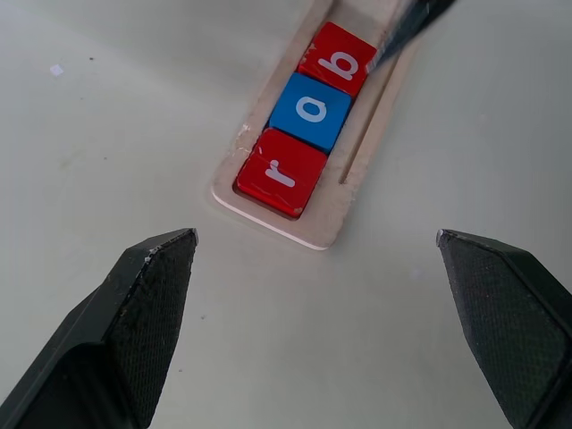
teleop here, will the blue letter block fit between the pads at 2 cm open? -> No
